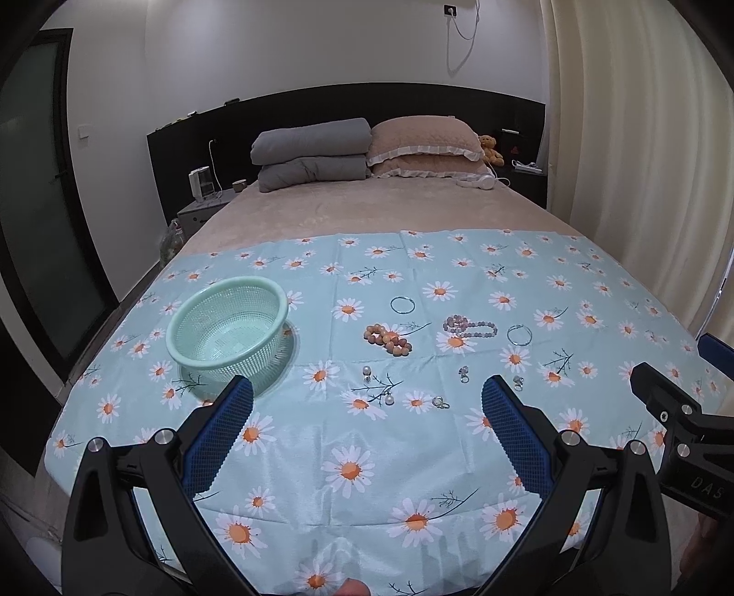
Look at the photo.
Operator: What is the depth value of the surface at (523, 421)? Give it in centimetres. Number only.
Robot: 7.6
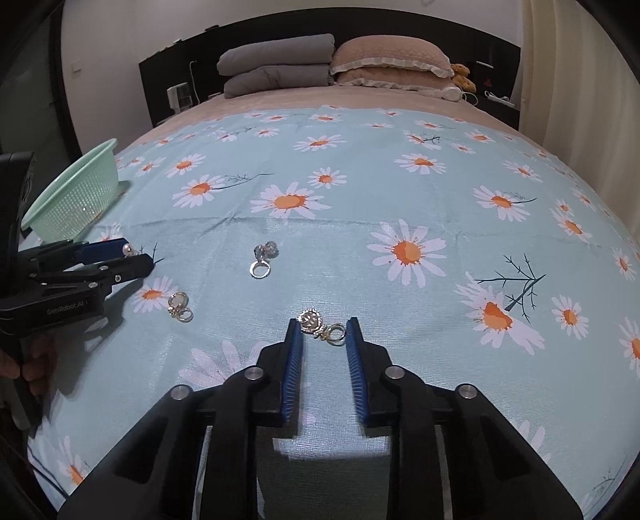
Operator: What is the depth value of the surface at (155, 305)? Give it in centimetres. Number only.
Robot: 13.2
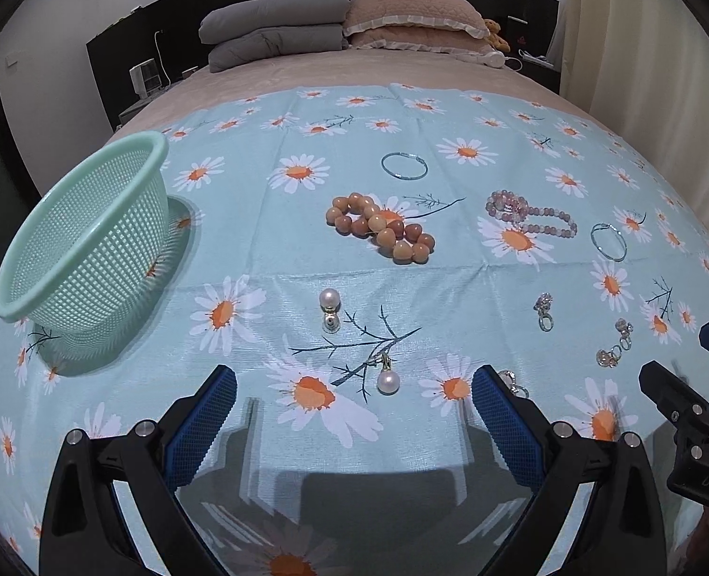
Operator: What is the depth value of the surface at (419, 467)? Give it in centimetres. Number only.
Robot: 11.5
